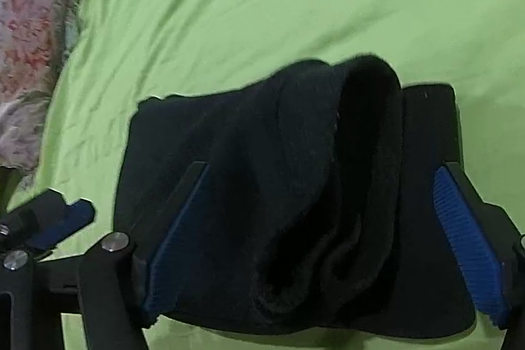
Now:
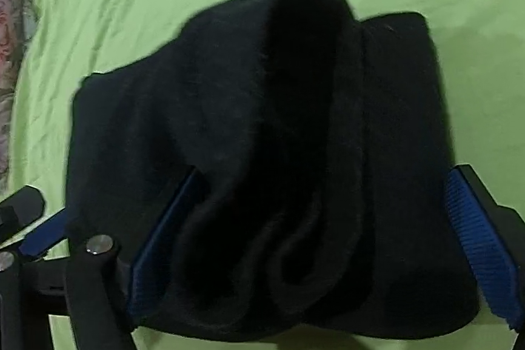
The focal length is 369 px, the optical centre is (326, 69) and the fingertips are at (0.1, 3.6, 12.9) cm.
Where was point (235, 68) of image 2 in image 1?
[314, 120]
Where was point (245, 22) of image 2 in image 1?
[323, 86]
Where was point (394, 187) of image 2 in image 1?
[420, 217]
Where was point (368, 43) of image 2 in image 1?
[407, 106]
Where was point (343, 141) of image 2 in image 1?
[383, 180]
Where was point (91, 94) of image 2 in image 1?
[151, 116]
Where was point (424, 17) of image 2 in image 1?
[452, 87]
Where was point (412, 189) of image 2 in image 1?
[433, 220]
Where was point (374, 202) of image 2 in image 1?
[405, 228]
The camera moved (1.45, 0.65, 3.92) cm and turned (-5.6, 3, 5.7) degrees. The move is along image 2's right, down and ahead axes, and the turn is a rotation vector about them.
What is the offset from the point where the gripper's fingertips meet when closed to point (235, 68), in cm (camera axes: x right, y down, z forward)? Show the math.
Same point in image 1: (314, 120)
Lens distortion: small
Corrected for the turn = (314, 120) rotated by (5.6, -3, -5.7) degrees = (298, 86)
Disparity in x = 298 − 235 = 63 px
Pixels from centre = 298 − 326 = -28 px
Depth = (focal length × move right − pixels from centre × move ahead) ÷ disparity = (369 × 1.45 − (-28) × 3.92) ÷ 63 = (535.05 − (-109.76)) ÷ 63 = 644.81 ÷ 63 = 10.2 cm
Right of the camera = (x − centre x) × depth ÷ focal length = (235 − 326) × 10.2 ÷ 369 = -2.5 cm
Down from the camera = (y − centre y) × depth ÷ focal length = (68 − 69) × 10.2 ÷ 369 = 0.0 cm
Offset = (right, down, depth) − fingertips = (-2.5, 0.0, 10.2) − (0.1, 3.6, 12.9) = (-2.6, -3.6, -2.7) cm
Between the fingers? no
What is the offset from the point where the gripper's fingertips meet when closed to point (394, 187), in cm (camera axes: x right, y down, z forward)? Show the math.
Same point in image 1: (420, 217)
Lens distortion: too large to triangulate
Depth ≈ 11.8 cm
Right of the camera ≈ 2.3 cm
Down from the camera ≈ 3.9 cm
Offset = (right, down, depth) − fingertips = (2.3, 3.9, 11.8) − (0.1, 3.6, 12.9) = (2.2, 0.3, -1.1) cm
Between the fingers? maybe
